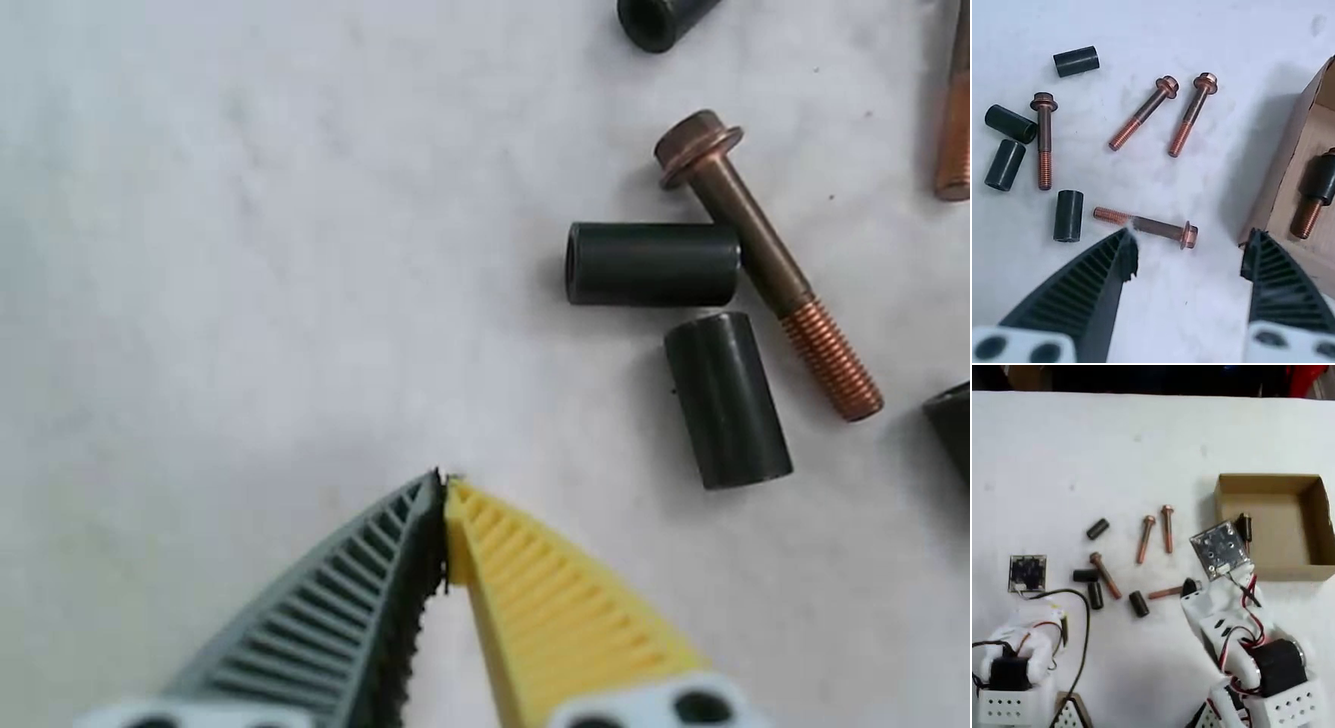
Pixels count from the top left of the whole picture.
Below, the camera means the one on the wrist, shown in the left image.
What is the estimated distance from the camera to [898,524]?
144 mm

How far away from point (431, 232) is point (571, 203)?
0.03 metres

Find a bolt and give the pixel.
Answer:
(766, 256)

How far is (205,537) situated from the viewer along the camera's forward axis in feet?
0.47

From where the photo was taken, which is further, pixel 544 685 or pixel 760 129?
pixel 760 129

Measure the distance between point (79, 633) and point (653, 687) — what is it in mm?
117

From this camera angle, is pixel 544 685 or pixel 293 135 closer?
pixel 544 685

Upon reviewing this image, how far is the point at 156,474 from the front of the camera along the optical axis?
0.476 ft

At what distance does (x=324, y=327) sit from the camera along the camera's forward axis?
15.2cm

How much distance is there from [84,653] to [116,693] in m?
0.01

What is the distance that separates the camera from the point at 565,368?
0.494ft

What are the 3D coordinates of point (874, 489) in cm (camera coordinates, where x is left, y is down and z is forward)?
(-8.2, 2.5, 14.6)

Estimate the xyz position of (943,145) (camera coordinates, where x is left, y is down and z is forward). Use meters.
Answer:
(-0.107, -0.053, 0.160)

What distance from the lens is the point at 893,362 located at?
151mm

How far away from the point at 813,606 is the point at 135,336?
15.5 cm

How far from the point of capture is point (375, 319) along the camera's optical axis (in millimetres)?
152

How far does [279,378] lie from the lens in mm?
150

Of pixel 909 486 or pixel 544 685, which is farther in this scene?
pixel 909 486
